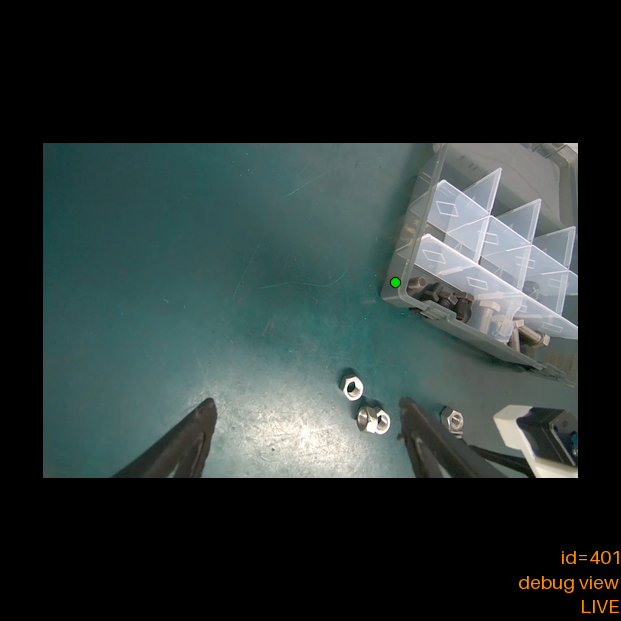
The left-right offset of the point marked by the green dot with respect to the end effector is 10 centimetres right.
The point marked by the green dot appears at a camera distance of 22 centimetres.
